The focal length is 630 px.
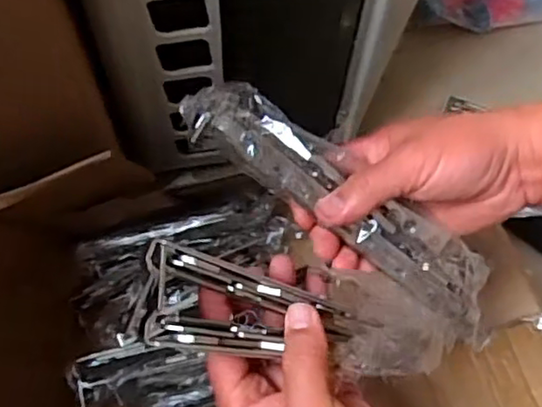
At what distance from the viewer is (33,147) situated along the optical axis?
1.740ft

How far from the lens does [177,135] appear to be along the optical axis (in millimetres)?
657

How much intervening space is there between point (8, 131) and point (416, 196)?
0.32 meters

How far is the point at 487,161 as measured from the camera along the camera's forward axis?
1.256 feet

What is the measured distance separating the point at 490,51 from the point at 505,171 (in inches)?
19.91

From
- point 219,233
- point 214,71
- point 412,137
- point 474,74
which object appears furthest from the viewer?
point 474,74

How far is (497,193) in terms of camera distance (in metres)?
0.40

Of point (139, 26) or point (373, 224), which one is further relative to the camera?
point (139, 26)

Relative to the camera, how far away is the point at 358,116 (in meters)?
0.70

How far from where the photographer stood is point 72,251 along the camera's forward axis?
2.145 ft

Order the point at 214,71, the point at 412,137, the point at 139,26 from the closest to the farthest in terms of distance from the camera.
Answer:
the point at 412,137, the point at 139,26, the point at 214,71

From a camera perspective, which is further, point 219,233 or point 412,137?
point 219,233

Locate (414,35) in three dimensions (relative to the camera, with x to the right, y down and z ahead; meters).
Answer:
(0.189, -0.222, 0.845)

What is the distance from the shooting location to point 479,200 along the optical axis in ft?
1.34

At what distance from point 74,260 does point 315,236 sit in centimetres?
34.8

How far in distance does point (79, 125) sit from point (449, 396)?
1.274ft

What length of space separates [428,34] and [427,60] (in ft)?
0.12

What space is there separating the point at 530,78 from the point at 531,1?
9.7 cm

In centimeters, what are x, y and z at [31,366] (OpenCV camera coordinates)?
(-22.7, 15.4, 59.1)

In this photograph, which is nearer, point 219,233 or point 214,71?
point 214,71

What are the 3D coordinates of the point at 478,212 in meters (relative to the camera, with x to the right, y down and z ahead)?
(0.135, 0.006, 0.418)

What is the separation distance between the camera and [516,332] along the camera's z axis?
22.17 inches

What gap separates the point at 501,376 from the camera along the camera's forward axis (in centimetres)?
54.6
